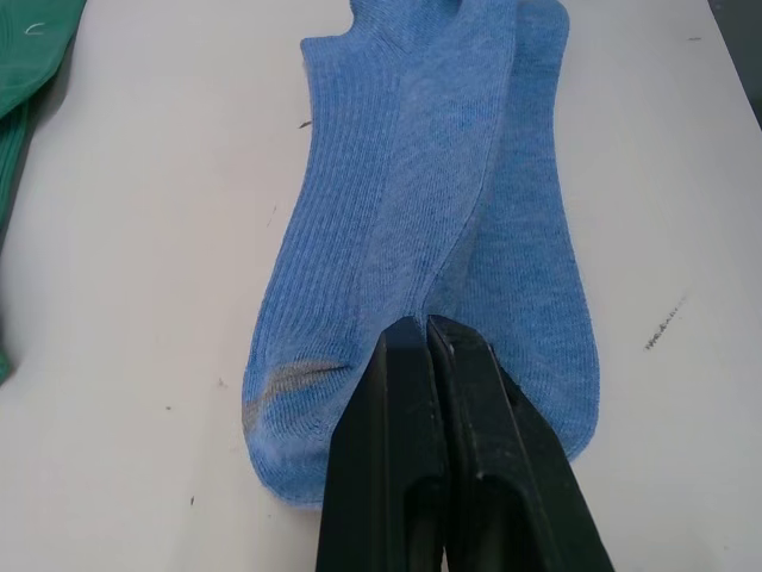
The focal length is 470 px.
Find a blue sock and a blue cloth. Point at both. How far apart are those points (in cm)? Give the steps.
Blue sock: pixel (522, 294), depth ≈ 12.2 cm
Blue cloth: pixel (398, 232), depth ≈ 13.1 cm
Gap across the image ≈ 3.6 cm
Depth gap = 13.1 − 12.2 = 0.9 cm
Distance = √(gap across the image² + depth gap²) = √(3.6² + 0.9²) = 3.7 cm
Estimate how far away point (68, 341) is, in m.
0.163
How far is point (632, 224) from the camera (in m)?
0.141
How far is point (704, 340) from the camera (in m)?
0.121
